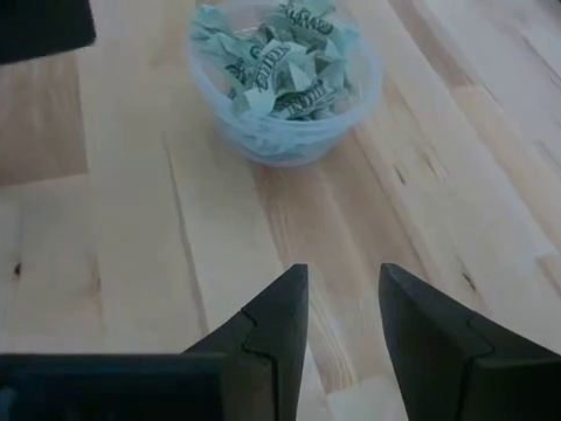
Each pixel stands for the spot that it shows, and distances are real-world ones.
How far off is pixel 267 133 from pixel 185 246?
72 millimetres

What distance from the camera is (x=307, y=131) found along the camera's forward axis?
0.604 ft

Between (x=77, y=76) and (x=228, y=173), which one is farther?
(x=77, y=76)

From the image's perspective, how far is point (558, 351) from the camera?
0.647 feet

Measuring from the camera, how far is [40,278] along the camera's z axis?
0.184 meters

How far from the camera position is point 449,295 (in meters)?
0.206

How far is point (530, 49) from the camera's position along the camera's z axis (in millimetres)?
346

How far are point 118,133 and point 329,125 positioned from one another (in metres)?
0.128

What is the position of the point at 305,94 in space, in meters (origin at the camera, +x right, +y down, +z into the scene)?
(0.013, -0.061, 0.199)

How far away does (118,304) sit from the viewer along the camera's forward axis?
18.3 cm

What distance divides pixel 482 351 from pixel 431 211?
18.9 cm

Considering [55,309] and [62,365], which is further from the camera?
[55,309]

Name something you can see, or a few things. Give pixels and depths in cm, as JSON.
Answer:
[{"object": "bin", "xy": [283, 81], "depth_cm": 18.8}]

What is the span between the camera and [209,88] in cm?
18.6

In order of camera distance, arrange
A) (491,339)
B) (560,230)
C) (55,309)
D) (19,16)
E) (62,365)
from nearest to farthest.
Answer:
1. (62,365)
2. (491,339)
3. (19,16)
4. (55,309)
5. (560,230)

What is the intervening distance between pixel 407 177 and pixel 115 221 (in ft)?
0.579

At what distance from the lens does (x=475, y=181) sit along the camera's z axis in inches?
9.90

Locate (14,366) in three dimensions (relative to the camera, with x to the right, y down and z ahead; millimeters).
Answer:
(-25, 15, 37)
